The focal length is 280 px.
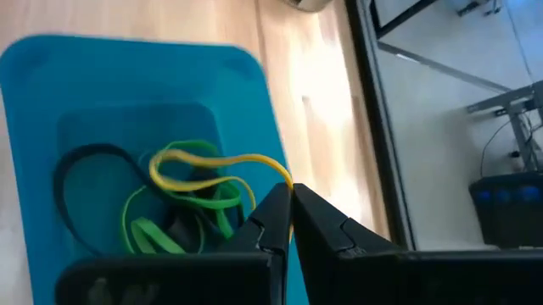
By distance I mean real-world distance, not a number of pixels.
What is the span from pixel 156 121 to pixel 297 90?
143mm

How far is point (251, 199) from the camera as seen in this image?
0.196 meters

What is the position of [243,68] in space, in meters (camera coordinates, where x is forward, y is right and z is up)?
(0.179, -0.017, 0.054)

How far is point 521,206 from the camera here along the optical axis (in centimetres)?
192.0

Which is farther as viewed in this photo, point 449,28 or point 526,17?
point 526,17

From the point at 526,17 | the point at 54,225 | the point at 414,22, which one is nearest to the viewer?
the point at 54,225

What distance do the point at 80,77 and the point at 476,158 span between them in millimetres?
2894

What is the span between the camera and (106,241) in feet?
0.551

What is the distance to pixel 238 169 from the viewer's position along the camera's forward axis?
20.4cm

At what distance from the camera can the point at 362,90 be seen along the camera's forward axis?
1.108ft

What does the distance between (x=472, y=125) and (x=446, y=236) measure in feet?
3.873

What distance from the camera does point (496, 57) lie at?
10.406 ft

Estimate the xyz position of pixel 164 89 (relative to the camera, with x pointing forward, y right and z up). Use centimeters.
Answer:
(19.0, -7.3, 4.2)

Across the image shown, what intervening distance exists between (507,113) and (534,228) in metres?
1.243

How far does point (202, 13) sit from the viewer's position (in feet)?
0.803

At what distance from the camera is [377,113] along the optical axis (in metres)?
0.322

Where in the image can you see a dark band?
(81, 181)

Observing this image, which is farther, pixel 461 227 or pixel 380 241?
pixel 461 227

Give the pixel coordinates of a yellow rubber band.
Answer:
[222,163]
